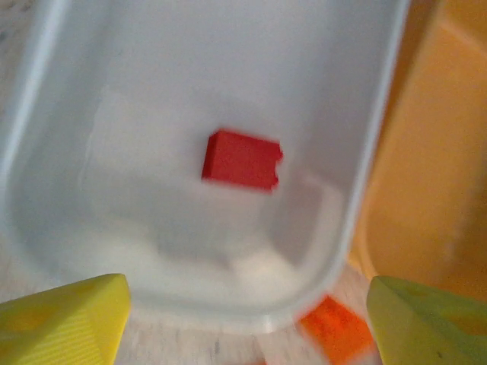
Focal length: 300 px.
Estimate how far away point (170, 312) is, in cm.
13.1
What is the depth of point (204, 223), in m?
0.20
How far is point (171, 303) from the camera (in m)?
0.13
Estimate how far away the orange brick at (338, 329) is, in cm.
18.8
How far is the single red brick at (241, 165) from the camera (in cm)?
17.5
